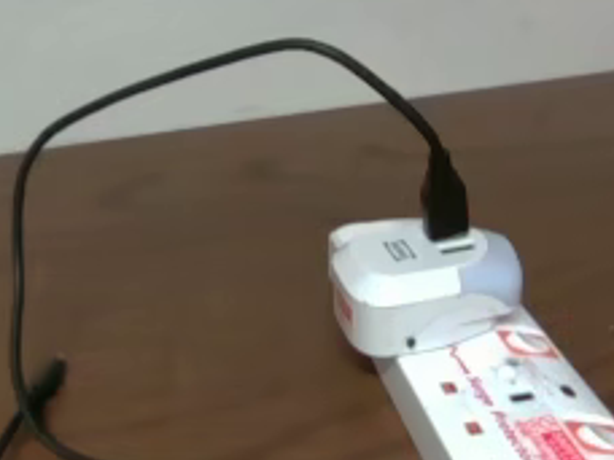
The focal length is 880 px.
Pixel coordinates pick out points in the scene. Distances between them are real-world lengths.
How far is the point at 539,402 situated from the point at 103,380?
6.92 inches

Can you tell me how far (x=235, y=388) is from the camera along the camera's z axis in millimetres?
365

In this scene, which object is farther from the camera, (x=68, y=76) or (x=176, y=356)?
(x=68, y=76)

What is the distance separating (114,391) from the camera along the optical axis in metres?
0.365

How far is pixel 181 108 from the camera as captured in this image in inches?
23.42

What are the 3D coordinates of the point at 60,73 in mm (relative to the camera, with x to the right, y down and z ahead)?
(-162, -103, 559)

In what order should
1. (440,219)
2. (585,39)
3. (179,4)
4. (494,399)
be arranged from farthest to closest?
1. (585,39)
2. (179,4)
3. (440,219)
4. (494,399)

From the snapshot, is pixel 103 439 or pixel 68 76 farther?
pixel 68 76

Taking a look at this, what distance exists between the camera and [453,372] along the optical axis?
1.095 feet

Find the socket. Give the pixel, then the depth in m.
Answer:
(507,420), 0.307 m

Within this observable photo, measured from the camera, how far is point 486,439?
11.83 inches

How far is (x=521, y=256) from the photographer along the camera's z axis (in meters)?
0.449

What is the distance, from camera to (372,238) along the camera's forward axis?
1.225ft

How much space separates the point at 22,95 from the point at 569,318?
1.181ft

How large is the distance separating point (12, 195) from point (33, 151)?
1.66 inches

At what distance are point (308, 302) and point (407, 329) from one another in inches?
3.25

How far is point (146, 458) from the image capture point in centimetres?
33.1

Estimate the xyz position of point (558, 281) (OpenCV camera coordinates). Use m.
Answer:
(0.112, 0.024, 0.429)
